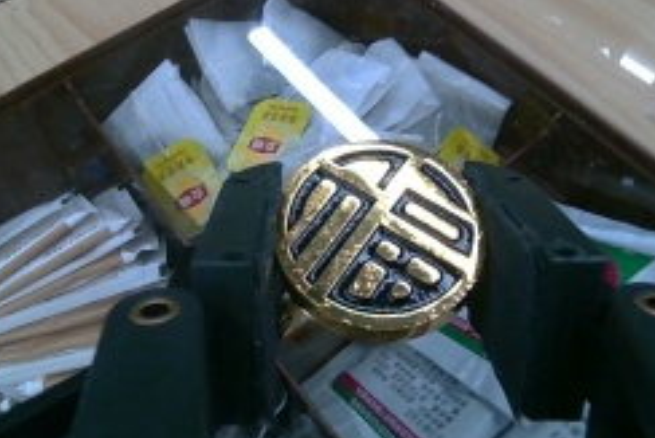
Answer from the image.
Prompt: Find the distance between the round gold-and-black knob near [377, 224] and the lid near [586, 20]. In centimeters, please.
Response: 26.4 cm.

